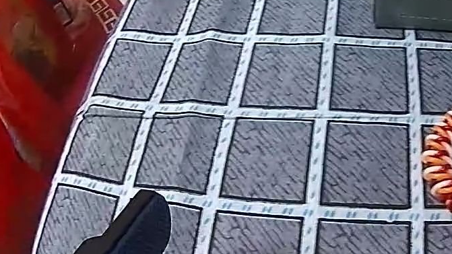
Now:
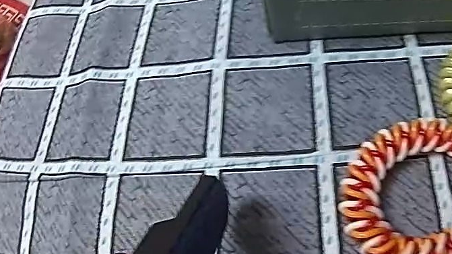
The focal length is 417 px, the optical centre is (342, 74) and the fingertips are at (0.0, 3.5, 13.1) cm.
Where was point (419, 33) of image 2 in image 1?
out of view
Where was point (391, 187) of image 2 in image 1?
out of view
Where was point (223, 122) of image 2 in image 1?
[332, 83]
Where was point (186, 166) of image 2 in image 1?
[299, 115]
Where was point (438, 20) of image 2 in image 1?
out of view
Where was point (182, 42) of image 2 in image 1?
[295, 18]
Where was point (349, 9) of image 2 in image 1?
[440, 6]
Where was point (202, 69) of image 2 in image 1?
[314, 41]
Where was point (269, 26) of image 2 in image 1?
[373, 13]
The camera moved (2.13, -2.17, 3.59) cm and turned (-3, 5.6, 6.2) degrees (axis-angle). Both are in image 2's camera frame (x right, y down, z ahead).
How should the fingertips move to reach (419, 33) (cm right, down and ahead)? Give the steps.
In image 1: out of view, so can't triangulate
Estimated depth ≈ 17.6 cm
Right of the camera = (x - centre x) · depth / focal length = (419 - 342) · 17.6 / 417 = 3.2 cm
Down from the camera = (y - centre y) · depth / focal length = (33 - 74) · 17.6 / 417 = -1.7 cm
From the fingertips = (right, down, depth) - fingertips = (3.2, -1.7, 17.6) - (0.0, 3.5, 13.1) = (3.2, -5.2, 4.5) cm
Is that point where the fingertips would close? no
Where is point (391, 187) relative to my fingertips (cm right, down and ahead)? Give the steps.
In image 1: out of view, so can't triangulate
Estimated depth ≈ 13.8 cm
Right of the camera ≈ 1.7 cm
Down from the camera ≈ 3.9 cm
From the fingertips = (right, down, depth) - fingertips = (1.7, 3.9, 13.8) - (0.0, 3.5, 13.1) = (1.7, 0.4, 0.7) cm
Is that point where the fingertips would close? maybe
